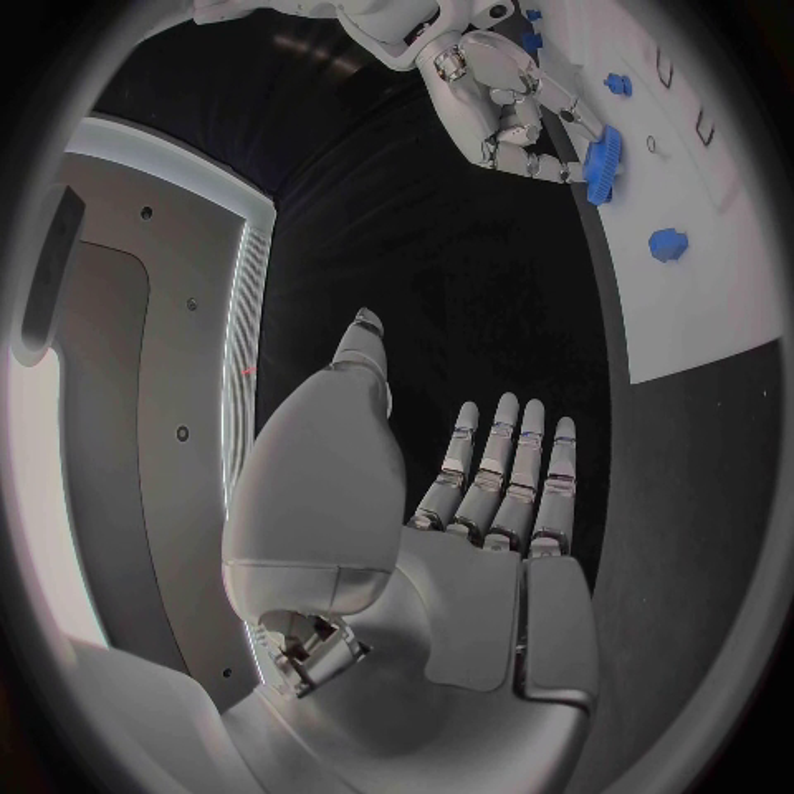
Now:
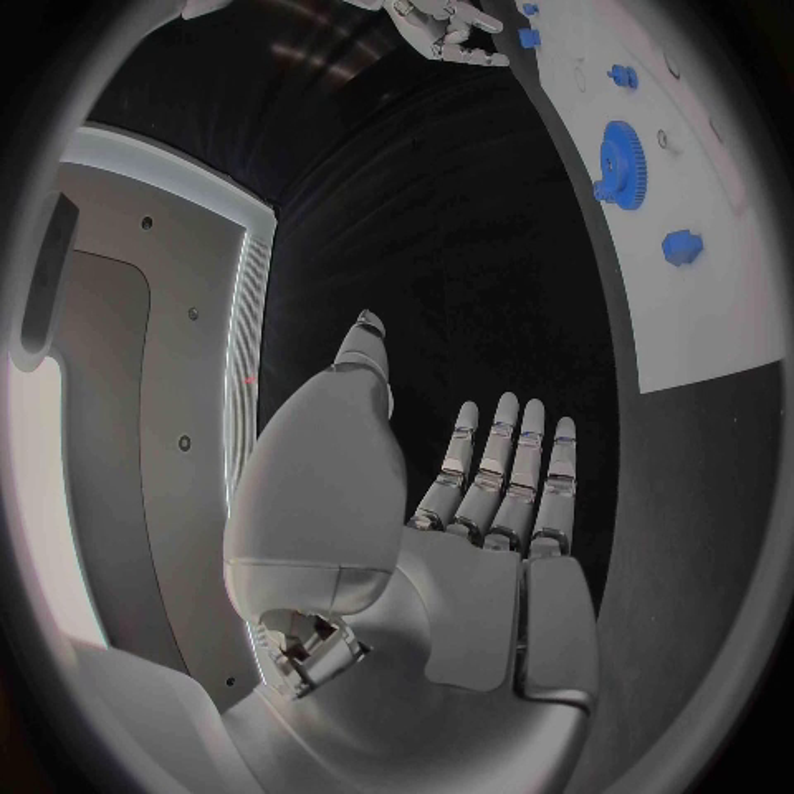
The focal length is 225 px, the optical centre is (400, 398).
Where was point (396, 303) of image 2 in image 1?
[396, 298]
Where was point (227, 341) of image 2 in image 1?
[225, 333]
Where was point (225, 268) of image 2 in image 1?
[224, 260]
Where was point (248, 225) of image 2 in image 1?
[248, 216]
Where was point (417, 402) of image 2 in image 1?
[416, 396]
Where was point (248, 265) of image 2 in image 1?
[248, 255]
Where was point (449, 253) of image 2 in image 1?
[449, 250]
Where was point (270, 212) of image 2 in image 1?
[270, 203]
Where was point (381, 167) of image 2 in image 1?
[383, 163]
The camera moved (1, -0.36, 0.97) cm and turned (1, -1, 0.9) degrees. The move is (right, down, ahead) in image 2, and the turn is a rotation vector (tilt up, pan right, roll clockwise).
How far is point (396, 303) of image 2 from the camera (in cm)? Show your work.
Match in image 1: (396, 298)
Lens distortion: too large to triangulate
Estimated depth ≈ 72.8 cm
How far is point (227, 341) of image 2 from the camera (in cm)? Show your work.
Match in image 1: (225, 333)
Lens distortion: too large to triangulate
Estimated depth ≈ 116.5 cm
